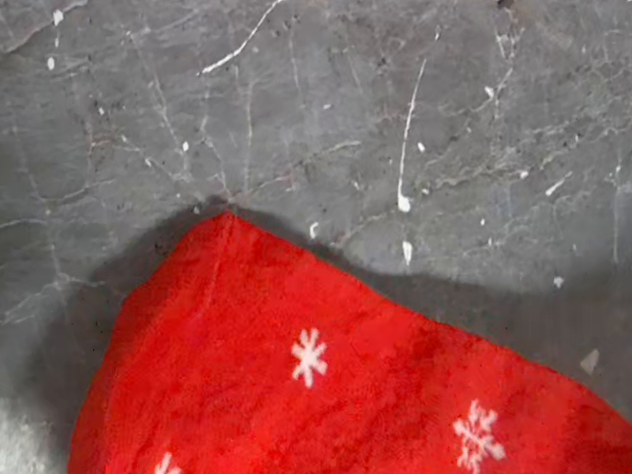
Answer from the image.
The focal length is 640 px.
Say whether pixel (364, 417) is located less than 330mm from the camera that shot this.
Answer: Yes
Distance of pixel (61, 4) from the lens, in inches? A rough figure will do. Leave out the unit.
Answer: 5
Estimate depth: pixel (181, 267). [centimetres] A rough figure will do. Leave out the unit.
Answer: 14
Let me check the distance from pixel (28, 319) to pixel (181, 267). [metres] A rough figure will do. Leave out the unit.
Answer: 0.04
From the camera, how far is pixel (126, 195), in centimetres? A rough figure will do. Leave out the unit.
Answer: 14
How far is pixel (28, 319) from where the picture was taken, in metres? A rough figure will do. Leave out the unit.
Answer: 0.13
